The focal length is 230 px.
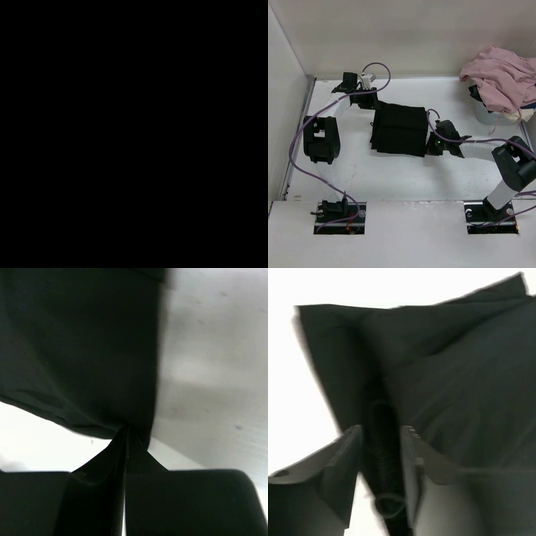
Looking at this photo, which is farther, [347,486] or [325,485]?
[347,486]

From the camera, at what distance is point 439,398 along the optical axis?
0.254 m

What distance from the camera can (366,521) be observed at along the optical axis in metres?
0.253

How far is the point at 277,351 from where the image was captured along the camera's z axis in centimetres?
19.1

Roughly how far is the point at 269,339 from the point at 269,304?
0.093 feet

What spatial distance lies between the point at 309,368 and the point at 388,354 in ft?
0.249

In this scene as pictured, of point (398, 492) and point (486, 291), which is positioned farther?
point (486, 291)

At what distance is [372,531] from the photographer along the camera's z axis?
25.9 cm

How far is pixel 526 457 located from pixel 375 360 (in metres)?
0.256

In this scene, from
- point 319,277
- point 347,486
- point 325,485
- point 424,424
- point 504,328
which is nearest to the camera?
point 325,485

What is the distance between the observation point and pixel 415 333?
0.792ft

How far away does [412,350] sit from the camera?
0.239m

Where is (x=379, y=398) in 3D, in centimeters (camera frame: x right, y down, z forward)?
(-2.2, -0.4, 22.4)

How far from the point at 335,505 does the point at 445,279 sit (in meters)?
0.256

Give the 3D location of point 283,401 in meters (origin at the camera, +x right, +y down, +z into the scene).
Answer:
(-0.105, 0.000, 0.199)

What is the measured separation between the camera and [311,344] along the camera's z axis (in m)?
0.201

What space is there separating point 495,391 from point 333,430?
0.205m

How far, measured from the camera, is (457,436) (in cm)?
26.4

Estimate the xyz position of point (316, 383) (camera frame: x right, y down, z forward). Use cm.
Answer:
(-7.9, -1.7, 21.0)

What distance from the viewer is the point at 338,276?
20.5cm

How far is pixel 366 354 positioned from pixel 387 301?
2.28 inches

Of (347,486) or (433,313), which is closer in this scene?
(347,486)

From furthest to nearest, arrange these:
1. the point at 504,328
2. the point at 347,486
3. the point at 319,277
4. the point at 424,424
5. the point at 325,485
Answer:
1. the point at 504,328
2. the point at 424,424
3. the point at 319,277
4. the point at 347,486
5. the point at 325,485
